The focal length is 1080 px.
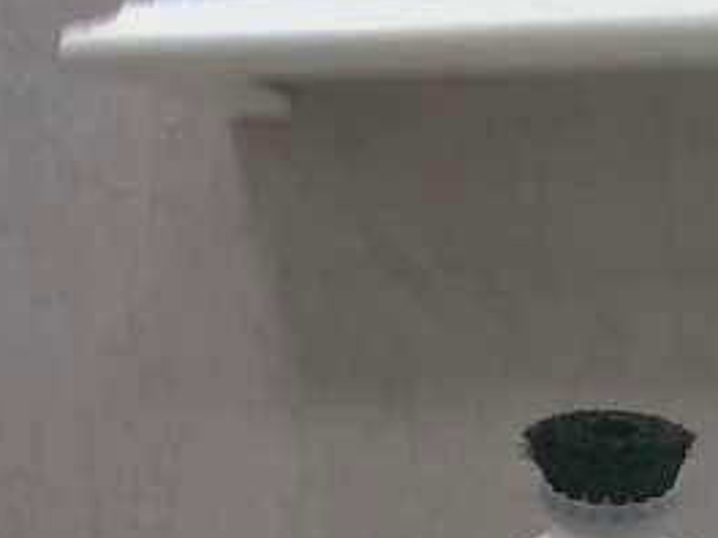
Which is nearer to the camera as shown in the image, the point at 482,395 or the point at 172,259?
the point at 482,395

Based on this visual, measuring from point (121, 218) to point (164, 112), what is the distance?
52 mm

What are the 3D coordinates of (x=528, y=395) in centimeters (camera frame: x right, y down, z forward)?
(7.4, 5.5, 46.8)

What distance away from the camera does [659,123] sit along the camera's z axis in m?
0.450

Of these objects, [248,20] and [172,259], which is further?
[172,259]

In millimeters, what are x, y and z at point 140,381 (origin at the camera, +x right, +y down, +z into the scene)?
(-101, 54, 524)

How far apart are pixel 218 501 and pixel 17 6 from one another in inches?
9.51

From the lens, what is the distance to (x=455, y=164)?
1.566 feet

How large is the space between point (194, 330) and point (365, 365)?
82 mm

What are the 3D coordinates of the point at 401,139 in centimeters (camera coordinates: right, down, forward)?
(2.0, -5.5, 48.5)

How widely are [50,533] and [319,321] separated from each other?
0.174 metres

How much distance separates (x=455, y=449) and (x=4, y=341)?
223mm

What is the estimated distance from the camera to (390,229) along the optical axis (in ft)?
1.596

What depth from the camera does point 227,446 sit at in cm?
51.2

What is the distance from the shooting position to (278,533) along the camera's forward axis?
50.5 centimetres

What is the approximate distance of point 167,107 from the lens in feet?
1.698

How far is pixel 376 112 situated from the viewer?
1.600 ft

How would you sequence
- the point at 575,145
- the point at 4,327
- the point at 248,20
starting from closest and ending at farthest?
the point at 248,20 < the point at 575,145 < the point at 4,327

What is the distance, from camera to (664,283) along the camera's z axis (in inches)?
17.71

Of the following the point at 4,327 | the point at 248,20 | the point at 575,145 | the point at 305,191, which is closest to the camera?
the point at 248,20

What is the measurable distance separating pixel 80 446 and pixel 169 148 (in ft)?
0.485

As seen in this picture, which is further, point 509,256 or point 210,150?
point 210,150

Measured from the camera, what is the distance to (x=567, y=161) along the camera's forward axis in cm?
46.2
